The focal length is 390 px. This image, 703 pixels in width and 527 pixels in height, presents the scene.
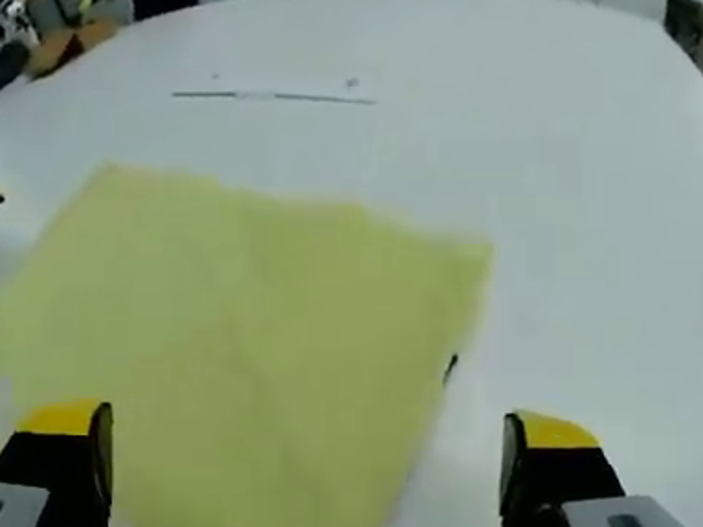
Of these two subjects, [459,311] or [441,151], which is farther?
[441,151]

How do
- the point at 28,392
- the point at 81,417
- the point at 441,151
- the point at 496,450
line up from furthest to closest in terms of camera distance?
the point at 441,151, the point at 28,392, the point at 496,450, the point at 81,417

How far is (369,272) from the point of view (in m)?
0.22

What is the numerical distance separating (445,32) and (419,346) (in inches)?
18.54

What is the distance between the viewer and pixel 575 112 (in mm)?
308

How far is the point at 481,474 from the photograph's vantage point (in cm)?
14.1

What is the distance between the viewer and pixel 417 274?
21.6 centimetres

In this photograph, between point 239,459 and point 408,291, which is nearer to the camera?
point 239,459

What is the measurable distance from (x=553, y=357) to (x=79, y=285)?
299mm

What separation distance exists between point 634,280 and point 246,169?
296 millimetres

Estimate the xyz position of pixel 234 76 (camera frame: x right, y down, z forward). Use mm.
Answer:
(-150, -246, 453)

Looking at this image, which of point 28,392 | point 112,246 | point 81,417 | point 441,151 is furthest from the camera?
point 441,151

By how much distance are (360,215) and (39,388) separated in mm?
236

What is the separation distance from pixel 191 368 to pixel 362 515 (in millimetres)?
111

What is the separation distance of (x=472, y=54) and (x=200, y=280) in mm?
403

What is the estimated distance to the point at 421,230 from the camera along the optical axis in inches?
9.42

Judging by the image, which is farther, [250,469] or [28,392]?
[28,392]

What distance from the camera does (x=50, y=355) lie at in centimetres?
18.8

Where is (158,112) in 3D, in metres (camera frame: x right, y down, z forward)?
(-0.239, -0.188, 0.420)

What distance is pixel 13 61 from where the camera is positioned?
1.60 meters

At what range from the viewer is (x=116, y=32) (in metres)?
0.99

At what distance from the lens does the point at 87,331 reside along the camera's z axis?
201mm

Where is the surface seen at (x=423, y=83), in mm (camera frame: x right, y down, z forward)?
(78, -182, 367)
